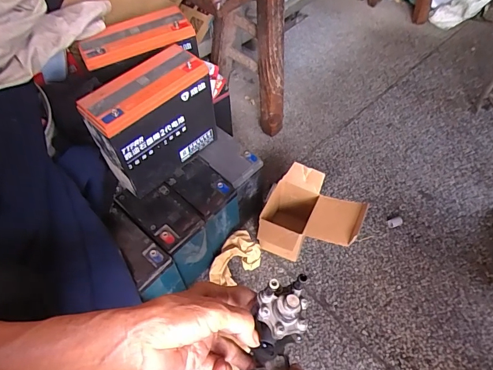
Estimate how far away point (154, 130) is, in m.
0.545
